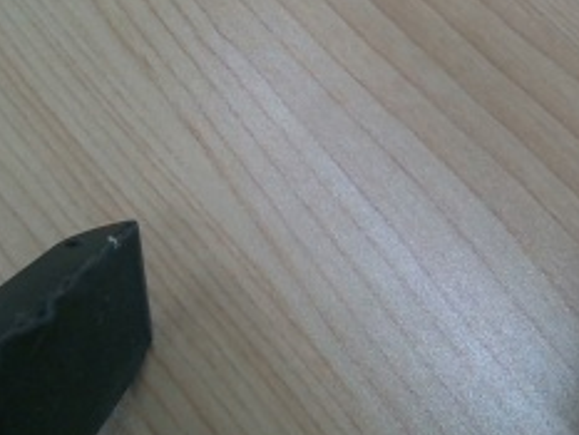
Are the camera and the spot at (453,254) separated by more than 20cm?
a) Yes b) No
b
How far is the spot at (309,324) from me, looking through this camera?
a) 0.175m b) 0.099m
b
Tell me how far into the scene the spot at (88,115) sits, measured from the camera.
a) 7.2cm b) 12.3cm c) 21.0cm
b
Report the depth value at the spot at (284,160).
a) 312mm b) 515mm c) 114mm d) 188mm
c
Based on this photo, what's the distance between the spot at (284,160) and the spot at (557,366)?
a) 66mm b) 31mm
a
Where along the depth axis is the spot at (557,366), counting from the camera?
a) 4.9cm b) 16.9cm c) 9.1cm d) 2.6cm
c
